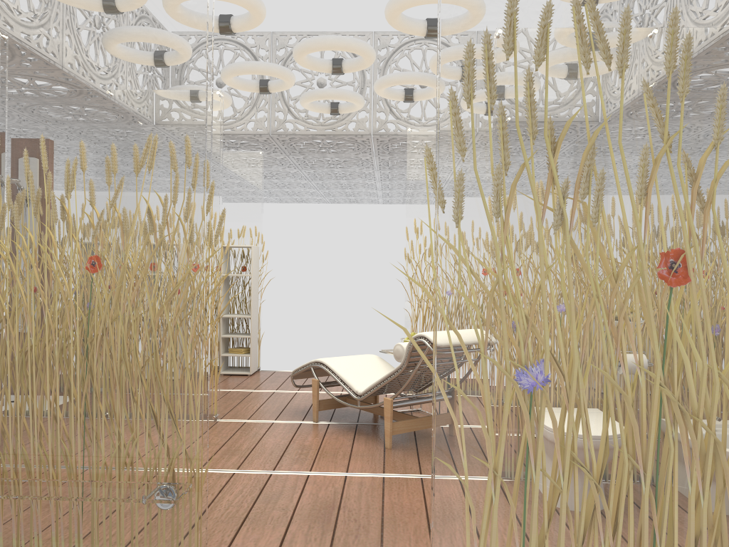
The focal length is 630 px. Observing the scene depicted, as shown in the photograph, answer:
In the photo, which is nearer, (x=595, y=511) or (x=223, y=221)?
(x=595, y=511)

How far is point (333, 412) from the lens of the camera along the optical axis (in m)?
5.39

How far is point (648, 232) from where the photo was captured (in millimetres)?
1149

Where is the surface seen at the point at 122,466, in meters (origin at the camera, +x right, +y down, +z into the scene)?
(-0.94, 0.75, 2.46)

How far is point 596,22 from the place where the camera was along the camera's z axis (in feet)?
3.78

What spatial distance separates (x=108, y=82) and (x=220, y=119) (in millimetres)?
2552

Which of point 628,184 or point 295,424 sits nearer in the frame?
point 628,184

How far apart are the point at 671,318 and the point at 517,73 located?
0.53 metres

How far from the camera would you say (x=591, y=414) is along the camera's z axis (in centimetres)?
115

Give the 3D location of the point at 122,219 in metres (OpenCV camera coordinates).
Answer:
(-0.94, -0.21, 2.46)

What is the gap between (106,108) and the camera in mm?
2458

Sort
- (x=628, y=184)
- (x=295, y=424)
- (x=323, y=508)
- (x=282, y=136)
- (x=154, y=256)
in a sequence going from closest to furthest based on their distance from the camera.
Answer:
(x=628, y=184)
(x=154, y=256)
(x=323, y=508)
(x=295, y=424)
(x=282, y=136)

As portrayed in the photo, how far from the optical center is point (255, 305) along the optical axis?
7277mm

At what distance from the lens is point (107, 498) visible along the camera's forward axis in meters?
2.22

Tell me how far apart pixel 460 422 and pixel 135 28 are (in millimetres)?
2073

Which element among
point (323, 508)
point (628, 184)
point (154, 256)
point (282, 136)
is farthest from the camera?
point (282, 136)

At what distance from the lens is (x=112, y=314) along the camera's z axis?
8.07ft

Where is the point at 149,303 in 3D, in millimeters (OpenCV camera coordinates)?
(-834, 115, 2454)

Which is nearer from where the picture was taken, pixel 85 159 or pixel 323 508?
pixel 85 159

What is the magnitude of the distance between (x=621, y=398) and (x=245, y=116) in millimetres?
6989

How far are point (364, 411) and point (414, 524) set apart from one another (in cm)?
243

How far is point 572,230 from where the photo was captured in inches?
45.4

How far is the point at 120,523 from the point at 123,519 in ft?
0.06
